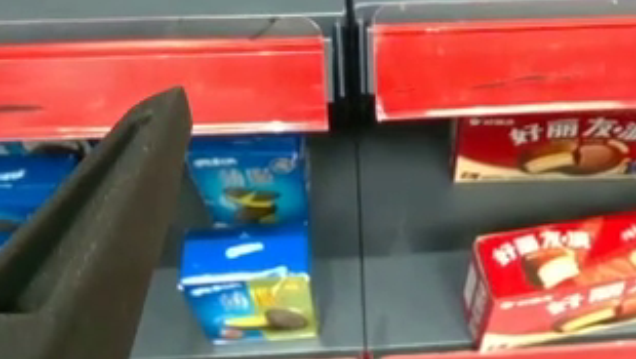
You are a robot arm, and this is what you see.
What's the distance to pixel 456,267 from the camera position? Give it in centimeters. Answer in a sentence.
=> The depth is 59.7 cm.
between pixel 343,349 and pixel 474,25 which is further from camera
Answer in a sentence.
=> Pixel 343,349 is further away.
Which object has the greater depth, pixel 626,95 or pixel 247,294? Answer in a sentence.
=> Pixel 247,294 is the more distant one.
Is pixel 477,308 less than 31 cm out from the lens? Return a boolean.
=> False
distance camera pixel 234,304
Give it in centimeters. Tell me briefly.
=> Around 52.5 cm.
how far between pixel 456,267 and pixel 234,304
Give it in centimeters. Tell me briefly.
=> Approximately 19.9 cm.
